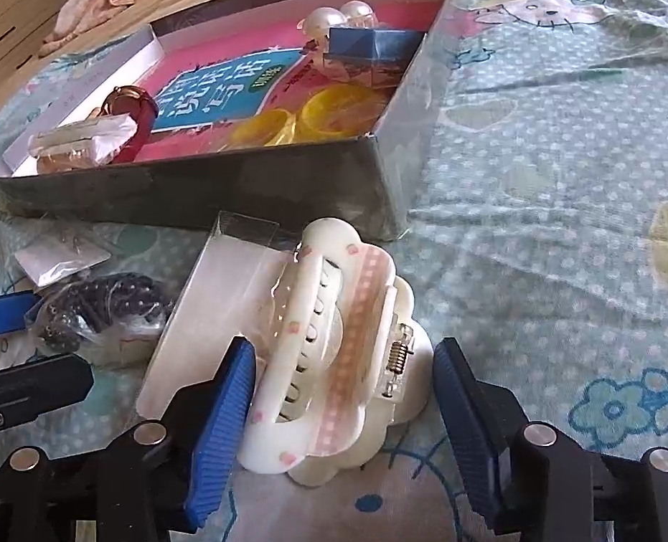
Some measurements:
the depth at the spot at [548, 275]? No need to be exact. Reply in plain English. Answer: The depth of the spot at [548, 275] is 116 millimetres.
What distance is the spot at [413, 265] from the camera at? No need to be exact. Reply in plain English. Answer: Along the camera's viewing axis, the spot at [413, 265] is 139 millimetres out.
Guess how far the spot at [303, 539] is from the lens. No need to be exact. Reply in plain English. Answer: The distance between the lens and the spot at [303, 539] is 101 millimetres.
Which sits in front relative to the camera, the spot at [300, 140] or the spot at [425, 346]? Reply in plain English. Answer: Looking at the spot at [300, 140] and the spot at [425, 346], what sits nearer the lens is the spot at [425, 346].
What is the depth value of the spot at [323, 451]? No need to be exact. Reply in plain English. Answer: The range from the camera to the spot at [323, 451] is 102 millimetres.
